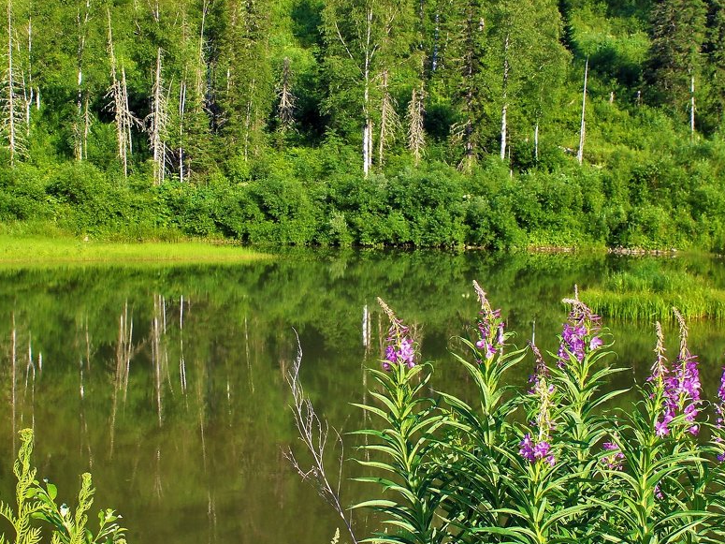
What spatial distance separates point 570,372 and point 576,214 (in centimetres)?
3902

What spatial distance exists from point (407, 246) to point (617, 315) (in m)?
22.4

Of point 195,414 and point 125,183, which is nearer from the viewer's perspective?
point 195,414

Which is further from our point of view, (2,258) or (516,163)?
(516,163)

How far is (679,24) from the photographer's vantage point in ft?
161

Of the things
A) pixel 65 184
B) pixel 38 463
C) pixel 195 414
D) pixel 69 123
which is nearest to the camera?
pixel 38 463

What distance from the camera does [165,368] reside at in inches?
584

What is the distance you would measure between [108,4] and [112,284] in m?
27.9

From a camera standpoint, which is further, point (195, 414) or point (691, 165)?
point (691, 165)

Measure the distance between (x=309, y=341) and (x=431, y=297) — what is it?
711cm

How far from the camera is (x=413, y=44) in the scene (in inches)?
2127

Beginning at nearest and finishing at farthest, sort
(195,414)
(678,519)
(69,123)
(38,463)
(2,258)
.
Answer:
(678,519)
(38,463)
(195,414)
(2,258)
(69,123)

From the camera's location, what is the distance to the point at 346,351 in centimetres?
1587

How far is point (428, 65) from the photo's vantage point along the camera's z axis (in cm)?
5370

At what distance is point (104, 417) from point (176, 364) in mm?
3542

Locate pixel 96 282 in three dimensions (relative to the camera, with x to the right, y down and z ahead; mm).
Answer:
(-8703, 339, 26729)

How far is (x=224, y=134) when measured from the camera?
46411 millimetres

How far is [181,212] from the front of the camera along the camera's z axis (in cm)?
4094

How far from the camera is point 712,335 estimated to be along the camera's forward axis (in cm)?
1818

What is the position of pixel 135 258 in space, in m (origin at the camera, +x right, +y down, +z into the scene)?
(-9.68, -0.56, 34.86)

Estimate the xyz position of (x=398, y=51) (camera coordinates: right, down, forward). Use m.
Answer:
(2.02, -12.36, 47.12)

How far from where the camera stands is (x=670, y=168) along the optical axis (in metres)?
40.8

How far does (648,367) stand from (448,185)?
2768 centimetres
